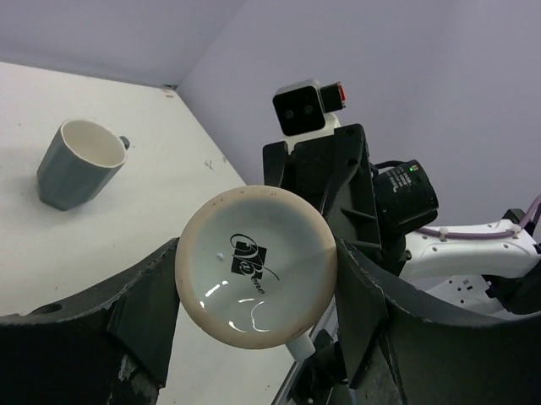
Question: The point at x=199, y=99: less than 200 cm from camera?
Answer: Yes.

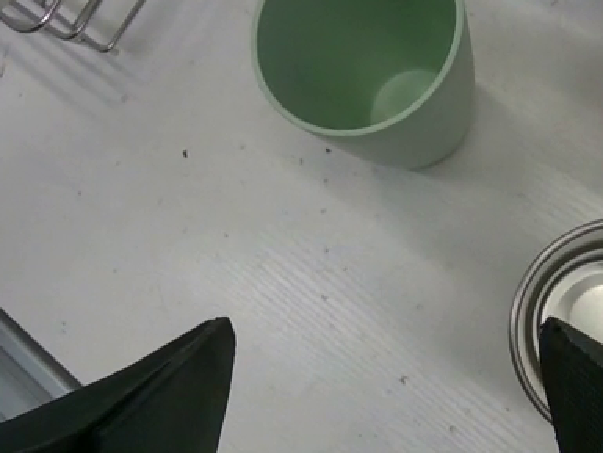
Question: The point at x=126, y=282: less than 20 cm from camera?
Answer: No.

